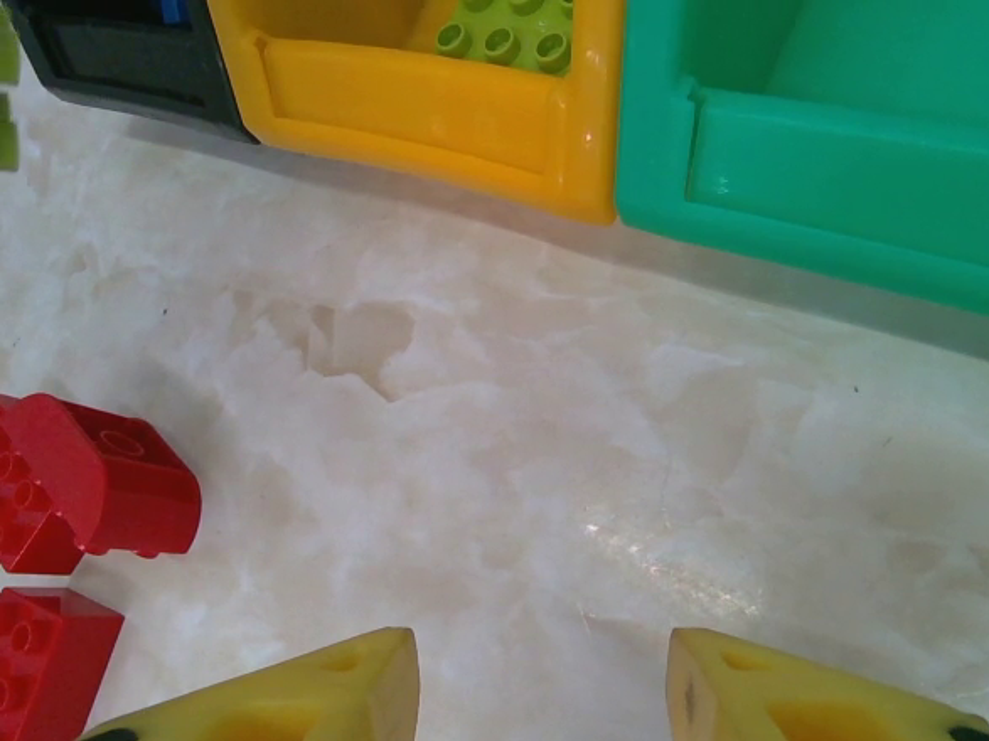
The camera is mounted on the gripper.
I can touch the orange-yellow container at (342, 79) with my fingertips by moving 5 cm left, 8 cm up and 12 cm forward.
The horizontal offset in the image from the tool tip to the green container at (873, 142) is 5 cm right.
Judging by the wrist camera, the tool tip reaches alignment with the green container at (873, 142) by moving up.
Aligning the TCP with the red lego at (95, 484) requires a shift to the left.
The remaining forward travel before the fingers are even with the green container at (873, 142) is 5 cm.
